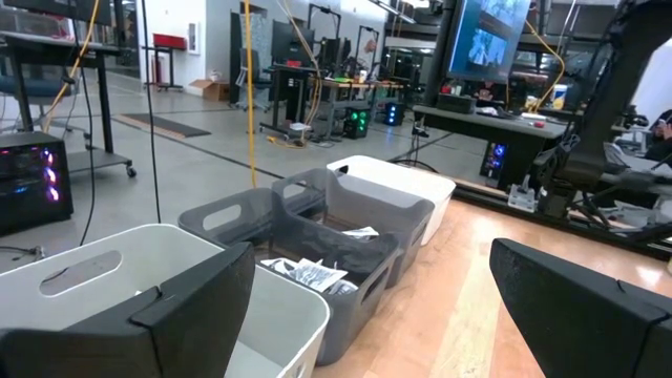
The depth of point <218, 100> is 4.75 meters.
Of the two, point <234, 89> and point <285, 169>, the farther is point <234, 89>.
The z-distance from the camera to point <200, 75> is 4.64 meters.
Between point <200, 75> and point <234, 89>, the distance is 0.59 meters.
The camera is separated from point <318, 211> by 0.54 meters.
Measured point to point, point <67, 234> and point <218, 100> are 3.53 meters apart.
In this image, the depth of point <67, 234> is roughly 1.58 meters.
